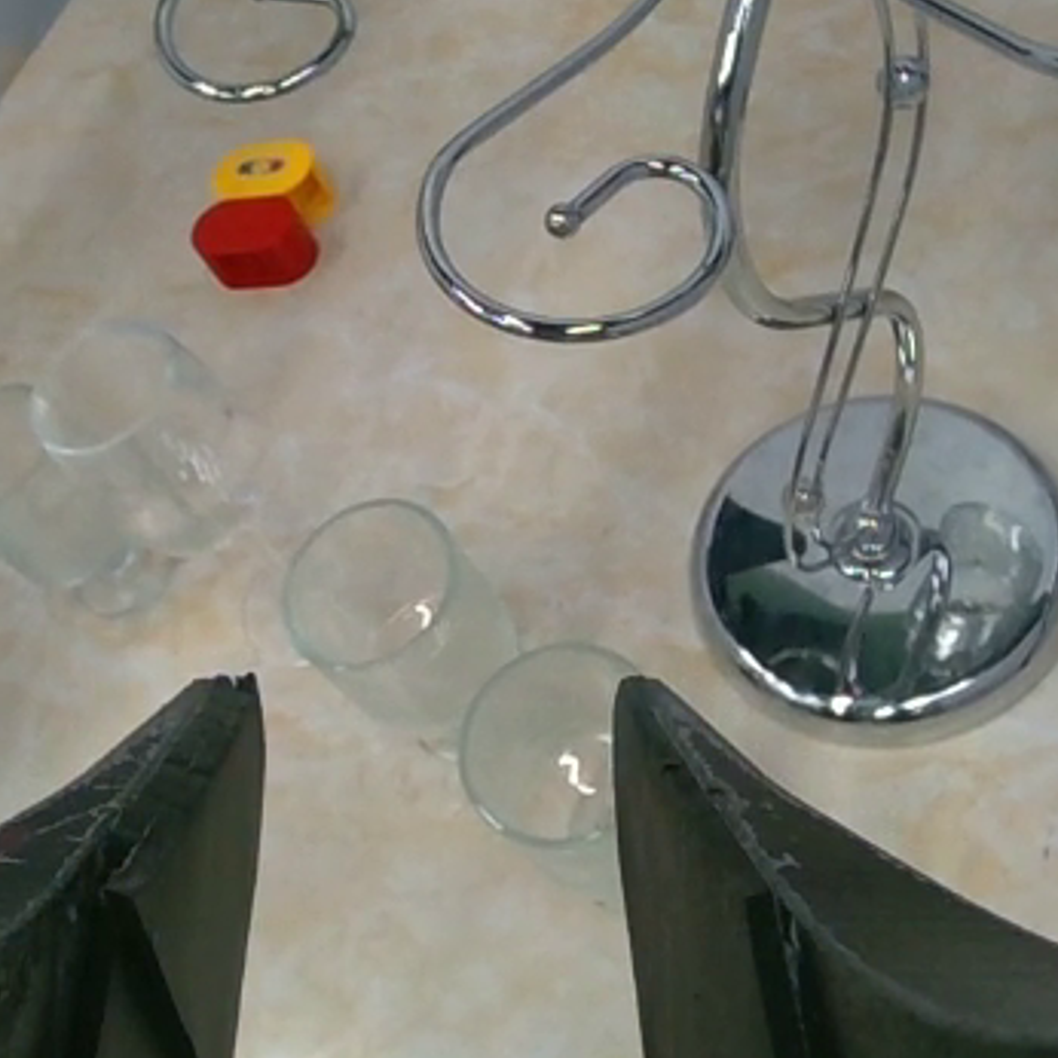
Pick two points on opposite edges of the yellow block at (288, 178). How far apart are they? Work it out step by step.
Real size: about 6.4 cm
Endpoints: (226, 158), (331, 192)
Apparent size = sqrt((331 - 226)^2 + (192 - 158)^2) = 110 px
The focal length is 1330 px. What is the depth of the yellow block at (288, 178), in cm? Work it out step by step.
Depth = focal length * real size / apparent size = 1330 * 6.4 / 110 = 77.4 cm
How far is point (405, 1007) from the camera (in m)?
0.504
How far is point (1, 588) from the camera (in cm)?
68.3
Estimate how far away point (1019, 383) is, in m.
0.545
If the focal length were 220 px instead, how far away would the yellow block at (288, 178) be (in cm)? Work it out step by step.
Depth = focal length * real size / apparent size = 220 * 6.4 / 110 = 12.8 cm
